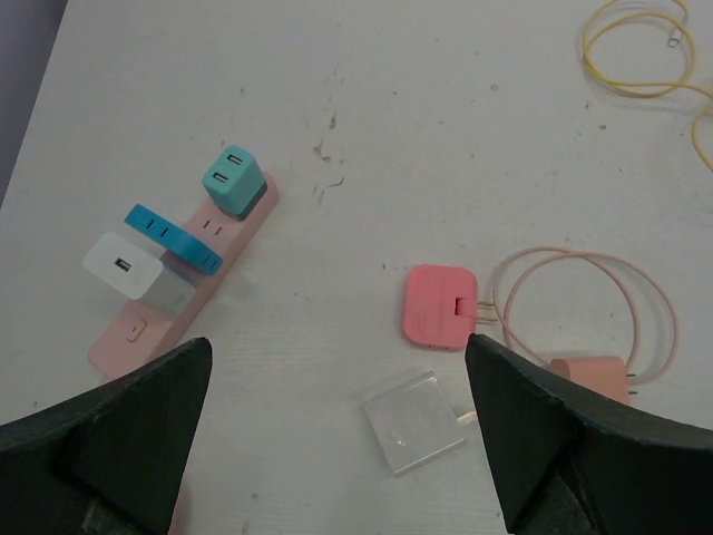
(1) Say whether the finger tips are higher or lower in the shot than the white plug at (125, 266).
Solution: The finger tips are lower in the shot.
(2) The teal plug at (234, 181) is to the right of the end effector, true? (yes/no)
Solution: no
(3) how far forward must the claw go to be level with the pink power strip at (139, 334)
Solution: 0.103 metres in the pointing direction.
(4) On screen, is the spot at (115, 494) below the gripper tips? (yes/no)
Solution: Yes.
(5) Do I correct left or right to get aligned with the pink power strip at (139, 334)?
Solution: Left!
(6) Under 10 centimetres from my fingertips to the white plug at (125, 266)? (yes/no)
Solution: no
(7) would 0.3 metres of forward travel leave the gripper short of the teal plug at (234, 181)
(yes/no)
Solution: no
